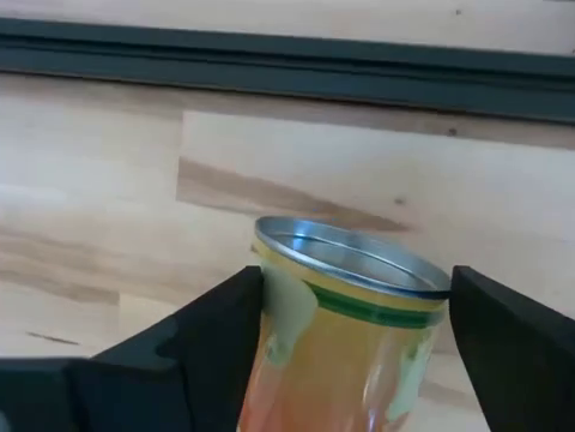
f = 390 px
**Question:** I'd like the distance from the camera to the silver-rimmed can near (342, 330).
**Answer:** About 9.7 cm.

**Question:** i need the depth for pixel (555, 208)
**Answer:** About 13.6 cm.

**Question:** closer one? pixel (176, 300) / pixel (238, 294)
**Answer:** Pixel (238, 294).

